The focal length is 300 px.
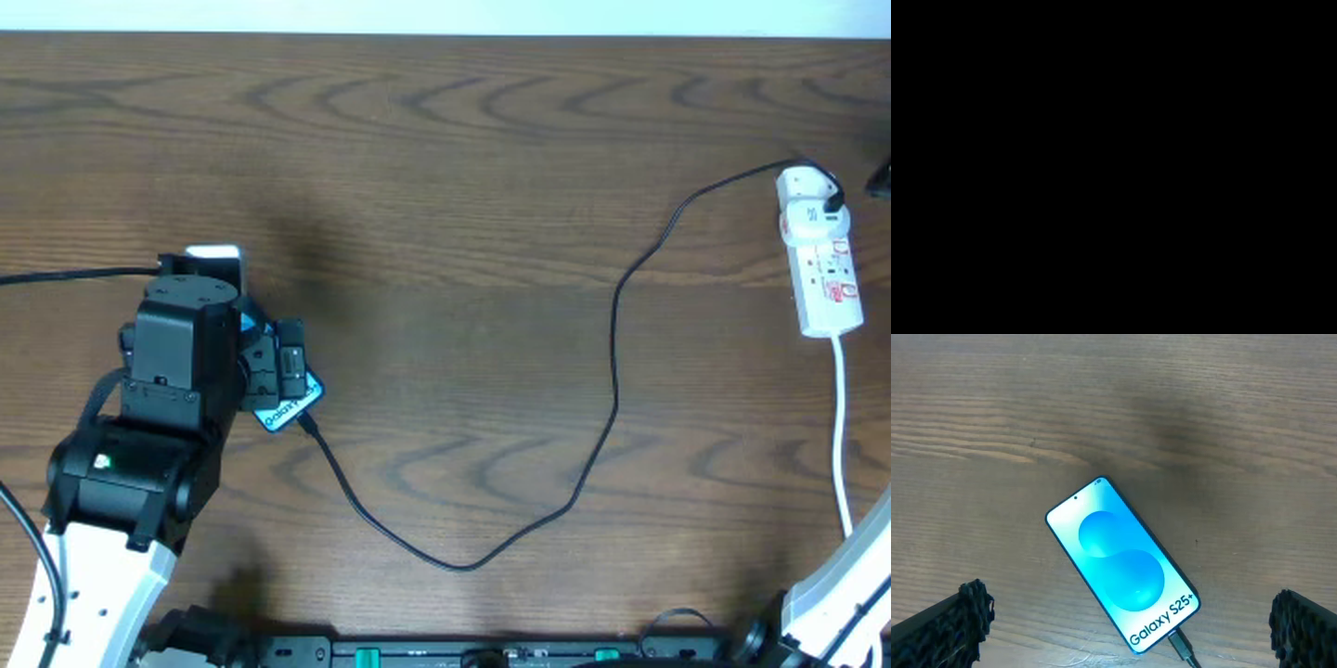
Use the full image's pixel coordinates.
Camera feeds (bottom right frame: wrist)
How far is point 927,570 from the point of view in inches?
11.93

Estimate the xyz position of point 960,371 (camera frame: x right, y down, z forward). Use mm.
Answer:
(-184, -157, 373)

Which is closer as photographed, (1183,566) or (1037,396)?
(1183,566)

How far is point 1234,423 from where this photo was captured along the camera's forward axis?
31.7cm

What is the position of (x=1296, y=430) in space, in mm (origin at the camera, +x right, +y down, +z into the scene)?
(194, -75, 308)

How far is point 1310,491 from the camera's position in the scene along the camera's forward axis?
0.944 feet

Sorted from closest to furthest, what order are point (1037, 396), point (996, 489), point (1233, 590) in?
point (1233, 590), point (996, 489), point (1037, 396)

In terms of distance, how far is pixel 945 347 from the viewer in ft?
1.27

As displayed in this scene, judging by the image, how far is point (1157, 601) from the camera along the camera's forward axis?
26.3 centimetres

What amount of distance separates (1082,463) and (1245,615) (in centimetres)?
21.5

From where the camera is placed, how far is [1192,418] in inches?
12.75

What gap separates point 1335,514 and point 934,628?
1.081 feet

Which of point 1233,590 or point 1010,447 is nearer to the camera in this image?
point 1233,590

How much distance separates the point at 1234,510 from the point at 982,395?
310 mm

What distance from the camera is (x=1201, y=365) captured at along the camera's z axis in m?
0.34

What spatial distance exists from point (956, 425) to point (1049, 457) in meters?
0.12

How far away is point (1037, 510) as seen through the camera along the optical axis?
12.22 inches

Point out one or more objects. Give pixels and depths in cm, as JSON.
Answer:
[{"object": "phone", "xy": [1123, 570], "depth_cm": 27.4}, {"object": "charger", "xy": [1182, 647], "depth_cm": 25.6}]
